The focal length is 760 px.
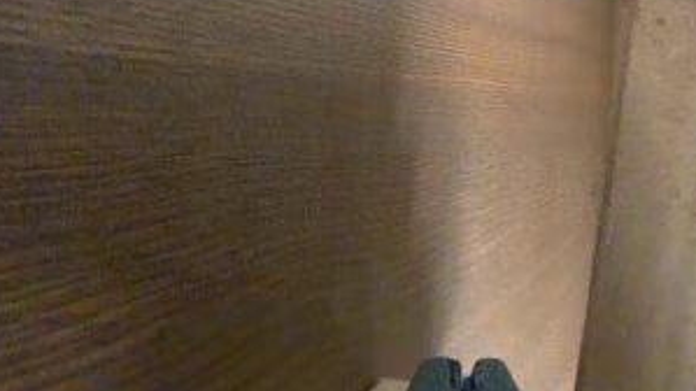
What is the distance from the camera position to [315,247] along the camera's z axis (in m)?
0.261

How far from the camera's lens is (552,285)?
611 millimetres

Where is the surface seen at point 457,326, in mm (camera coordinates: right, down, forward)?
(58, 68, 399)

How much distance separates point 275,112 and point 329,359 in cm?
9.3

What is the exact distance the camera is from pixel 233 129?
217 millimetres

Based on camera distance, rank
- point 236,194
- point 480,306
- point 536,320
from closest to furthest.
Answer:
point 236,194, point 480,306, point 536,320

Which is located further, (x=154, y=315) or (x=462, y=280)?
(x=462, y=280)

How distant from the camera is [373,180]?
0.299 meters

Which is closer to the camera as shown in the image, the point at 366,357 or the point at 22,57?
the point at 22,57

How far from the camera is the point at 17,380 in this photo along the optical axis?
16.2 centimetres

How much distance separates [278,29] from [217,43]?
1.15 inches

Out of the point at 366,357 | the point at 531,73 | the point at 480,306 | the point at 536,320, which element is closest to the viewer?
the point at 366,357

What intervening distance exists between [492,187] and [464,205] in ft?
0.180

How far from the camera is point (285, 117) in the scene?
24.0 centimetres

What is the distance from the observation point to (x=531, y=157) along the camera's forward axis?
527 millimetres

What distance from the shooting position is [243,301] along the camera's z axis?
227 mm

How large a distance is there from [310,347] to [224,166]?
79mm

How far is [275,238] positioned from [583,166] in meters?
0.542

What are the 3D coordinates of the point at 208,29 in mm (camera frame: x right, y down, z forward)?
(-36, -44, 204)

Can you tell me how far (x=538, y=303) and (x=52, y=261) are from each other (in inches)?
17.93

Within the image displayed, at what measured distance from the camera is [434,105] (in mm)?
352

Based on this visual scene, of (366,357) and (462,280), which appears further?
(462,280)

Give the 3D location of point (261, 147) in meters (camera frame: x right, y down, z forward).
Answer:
(-0.024, -0.014, 0.229)
